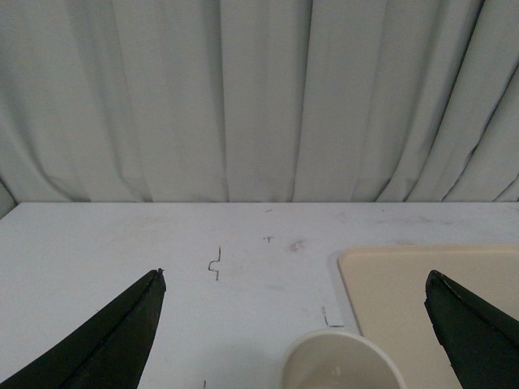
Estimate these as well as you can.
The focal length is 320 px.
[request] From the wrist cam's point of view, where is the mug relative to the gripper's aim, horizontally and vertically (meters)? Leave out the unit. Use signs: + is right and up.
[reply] [0.064, -0.197]
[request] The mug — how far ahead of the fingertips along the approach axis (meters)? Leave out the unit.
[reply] 0.097
